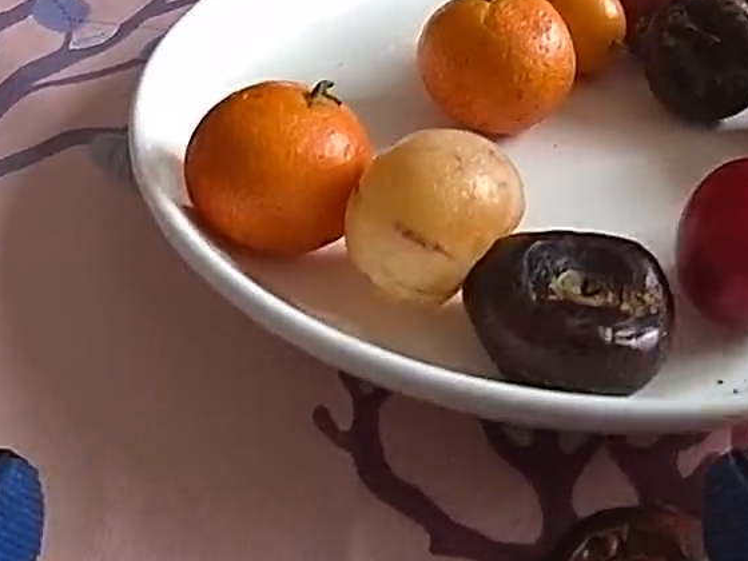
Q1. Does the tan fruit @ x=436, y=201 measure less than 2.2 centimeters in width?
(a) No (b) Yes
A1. (a)

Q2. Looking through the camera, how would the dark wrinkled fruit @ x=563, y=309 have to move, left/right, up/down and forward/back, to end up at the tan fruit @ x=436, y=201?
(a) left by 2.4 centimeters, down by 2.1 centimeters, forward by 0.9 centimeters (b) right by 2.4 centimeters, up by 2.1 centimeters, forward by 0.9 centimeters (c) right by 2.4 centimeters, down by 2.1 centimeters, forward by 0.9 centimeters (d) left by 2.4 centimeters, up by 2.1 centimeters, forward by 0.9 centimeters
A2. (d)

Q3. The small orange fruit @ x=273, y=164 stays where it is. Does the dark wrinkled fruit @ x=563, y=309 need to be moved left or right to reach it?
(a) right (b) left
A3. (b)

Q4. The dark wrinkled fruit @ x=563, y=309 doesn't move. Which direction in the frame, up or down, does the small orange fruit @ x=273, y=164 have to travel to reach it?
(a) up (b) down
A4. (b)

